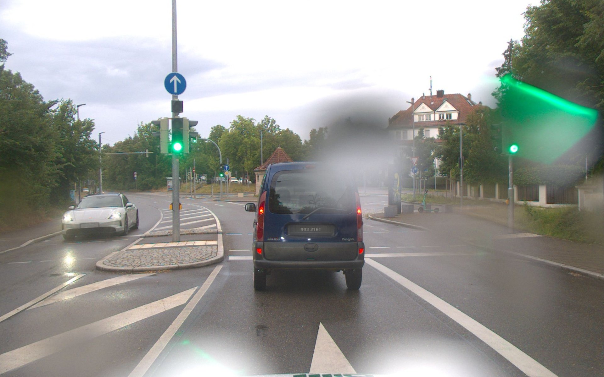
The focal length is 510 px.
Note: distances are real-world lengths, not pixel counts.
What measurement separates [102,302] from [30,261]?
584cm

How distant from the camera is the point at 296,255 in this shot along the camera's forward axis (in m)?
6.96

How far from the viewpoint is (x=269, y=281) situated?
7.51 meters

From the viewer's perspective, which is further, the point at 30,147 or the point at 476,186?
the point at 476,186

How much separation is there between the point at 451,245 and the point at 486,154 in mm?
29426

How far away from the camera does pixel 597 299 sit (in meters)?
6.98

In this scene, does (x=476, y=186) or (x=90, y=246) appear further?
(x=476, y=186)

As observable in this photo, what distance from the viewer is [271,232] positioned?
701cm

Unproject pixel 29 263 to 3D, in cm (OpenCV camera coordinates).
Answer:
(-622, 166, 1138)

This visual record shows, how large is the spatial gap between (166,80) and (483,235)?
9860 millimetres

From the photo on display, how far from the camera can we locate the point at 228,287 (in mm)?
7543

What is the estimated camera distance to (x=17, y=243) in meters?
15.5

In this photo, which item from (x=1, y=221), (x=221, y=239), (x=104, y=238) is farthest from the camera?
(x=1, y=221)

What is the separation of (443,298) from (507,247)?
5.64 meters

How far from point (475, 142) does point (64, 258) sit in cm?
3871

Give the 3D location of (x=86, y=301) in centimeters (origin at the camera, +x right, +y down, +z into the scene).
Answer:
(-305, 154, 703)

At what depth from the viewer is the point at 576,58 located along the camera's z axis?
1465cm

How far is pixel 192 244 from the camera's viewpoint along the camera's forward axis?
13.1 metres

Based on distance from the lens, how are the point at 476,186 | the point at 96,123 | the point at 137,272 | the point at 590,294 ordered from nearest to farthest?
1. the point at 590,294
2. the point at 137,272
3. the point at 96,123
4. the point at 476,186

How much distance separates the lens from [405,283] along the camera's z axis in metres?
7.95

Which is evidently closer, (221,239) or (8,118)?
(221,239)

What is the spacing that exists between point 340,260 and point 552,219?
1435 centimetres

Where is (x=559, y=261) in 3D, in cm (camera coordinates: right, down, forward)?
(480, 138, 967)
